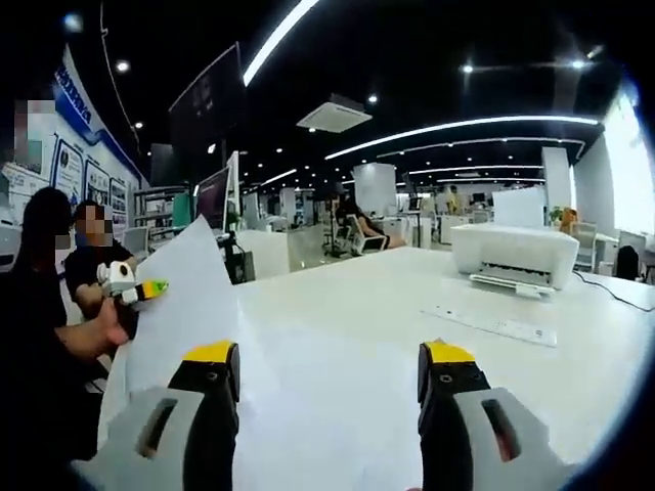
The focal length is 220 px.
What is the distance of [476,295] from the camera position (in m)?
0.420

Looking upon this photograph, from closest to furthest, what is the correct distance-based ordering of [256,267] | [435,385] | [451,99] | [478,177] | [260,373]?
[435,385] → [260,373] → [256,267] → [451,99] → [478,177]

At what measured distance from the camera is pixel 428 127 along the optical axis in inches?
137.72

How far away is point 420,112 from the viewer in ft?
10.386

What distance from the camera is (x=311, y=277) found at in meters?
0.664

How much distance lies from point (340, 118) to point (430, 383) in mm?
3682

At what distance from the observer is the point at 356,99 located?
114.55 inches

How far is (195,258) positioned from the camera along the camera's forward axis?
0.995ft

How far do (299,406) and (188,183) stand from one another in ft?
5.530

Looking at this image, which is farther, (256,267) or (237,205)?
(237,205)

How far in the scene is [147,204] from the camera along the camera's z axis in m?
4.018

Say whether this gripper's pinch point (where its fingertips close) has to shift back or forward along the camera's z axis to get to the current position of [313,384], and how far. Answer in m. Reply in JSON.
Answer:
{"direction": "forward", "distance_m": 0.097}

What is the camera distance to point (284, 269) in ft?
7.366

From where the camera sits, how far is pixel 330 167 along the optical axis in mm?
5262

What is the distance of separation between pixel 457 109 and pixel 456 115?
0.209m

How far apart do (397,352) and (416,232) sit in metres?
3.844

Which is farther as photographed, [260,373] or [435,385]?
[260,373]

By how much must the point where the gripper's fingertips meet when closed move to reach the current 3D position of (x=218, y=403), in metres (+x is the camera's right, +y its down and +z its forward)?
(-0.051, 0.000, -0.073)

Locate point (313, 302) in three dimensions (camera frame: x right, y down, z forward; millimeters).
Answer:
(-33, 123, 479)

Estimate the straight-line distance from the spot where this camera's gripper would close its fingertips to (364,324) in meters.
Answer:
0.258

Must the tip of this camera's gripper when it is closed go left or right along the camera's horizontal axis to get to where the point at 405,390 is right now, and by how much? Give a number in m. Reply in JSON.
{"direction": "right", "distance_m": 0.078}

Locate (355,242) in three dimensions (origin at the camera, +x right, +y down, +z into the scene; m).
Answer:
(0.380, -0.074, 2.968)

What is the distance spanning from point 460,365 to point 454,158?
6508mm

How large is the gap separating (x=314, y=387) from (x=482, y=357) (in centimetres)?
23.5

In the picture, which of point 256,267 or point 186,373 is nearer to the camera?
point 186,373

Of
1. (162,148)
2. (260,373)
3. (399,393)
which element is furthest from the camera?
(162,148)

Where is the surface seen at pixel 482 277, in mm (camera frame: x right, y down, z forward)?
(413, 79, 466)
